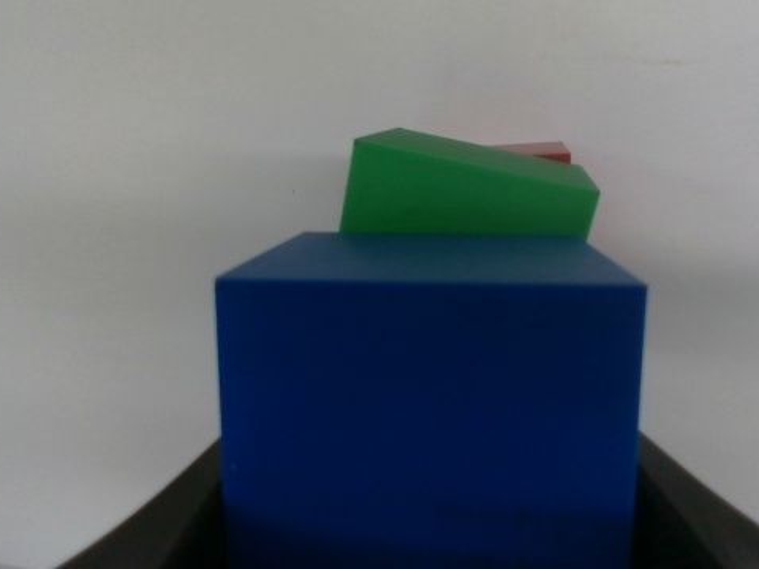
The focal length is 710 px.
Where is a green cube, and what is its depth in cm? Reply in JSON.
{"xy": [432, 184], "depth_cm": 14.3}
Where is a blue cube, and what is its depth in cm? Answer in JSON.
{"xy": [432, 353], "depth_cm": 9.6}
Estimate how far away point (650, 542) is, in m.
0.09
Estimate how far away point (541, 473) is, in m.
0.10
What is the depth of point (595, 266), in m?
0.11
